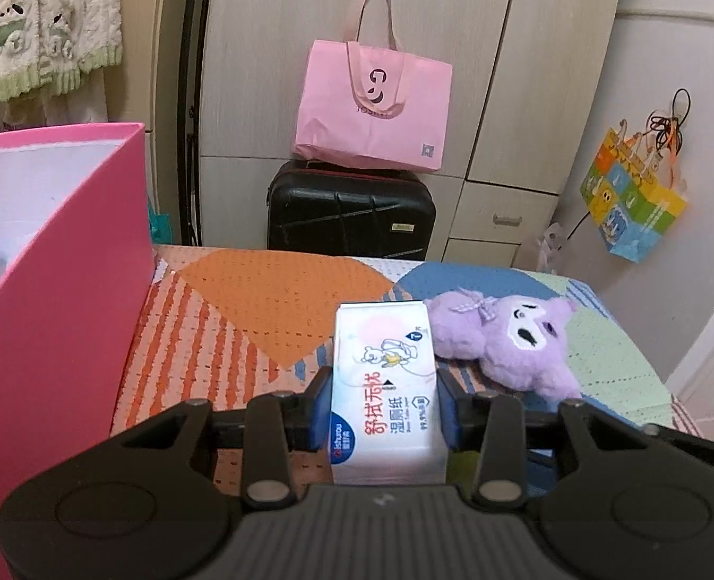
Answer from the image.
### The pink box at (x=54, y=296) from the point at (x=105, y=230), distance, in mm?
Around 59 mm

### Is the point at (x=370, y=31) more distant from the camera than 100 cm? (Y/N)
N

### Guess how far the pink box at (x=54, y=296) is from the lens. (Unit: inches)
Around 4.4 in

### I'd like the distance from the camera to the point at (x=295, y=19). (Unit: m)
Around 0.719 m

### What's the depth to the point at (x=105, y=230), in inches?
Around 6.3 in

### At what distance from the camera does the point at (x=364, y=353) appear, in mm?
Around 154 mm

